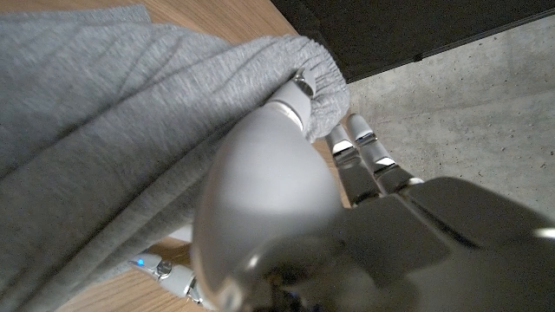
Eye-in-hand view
### From the camera's point of view, is point (465, 93) or point (220, 14) farther away?
Point (465, 93).

### closest to cam between point (387, 54) and point (183, 22)?
Point (183, 22).

### Where along the depth axis is point (381, 29), counting from the camera? I need it in centimetres. A rough figure will do.
54 cm.

### I'd like the distance from the camera to point (469, 108). I need it in centimetres. A rough figure will do.
71 cm.

